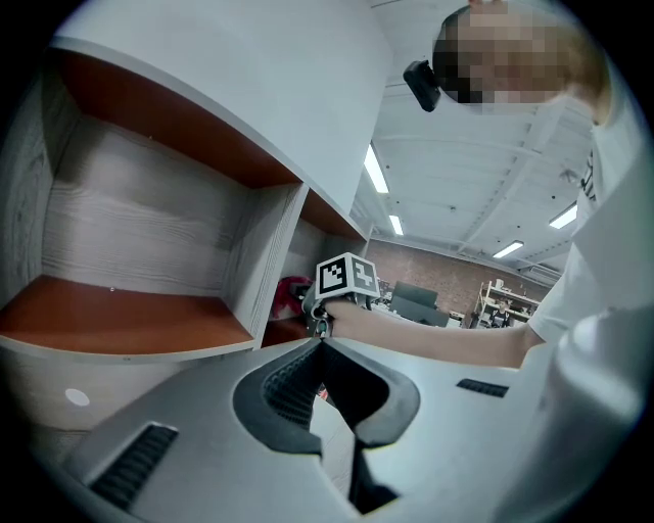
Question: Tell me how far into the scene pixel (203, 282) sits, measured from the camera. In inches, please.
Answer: 8.5 inches.

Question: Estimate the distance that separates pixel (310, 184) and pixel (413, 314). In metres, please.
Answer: 2.483 metres.

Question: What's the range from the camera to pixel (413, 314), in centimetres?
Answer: 207.8 centimetres.

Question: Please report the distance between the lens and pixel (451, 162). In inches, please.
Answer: 59.7 inches.

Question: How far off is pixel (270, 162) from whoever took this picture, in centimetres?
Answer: 14.6 centimetres.

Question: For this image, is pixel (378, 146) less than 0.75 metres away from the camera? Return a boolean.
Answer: False

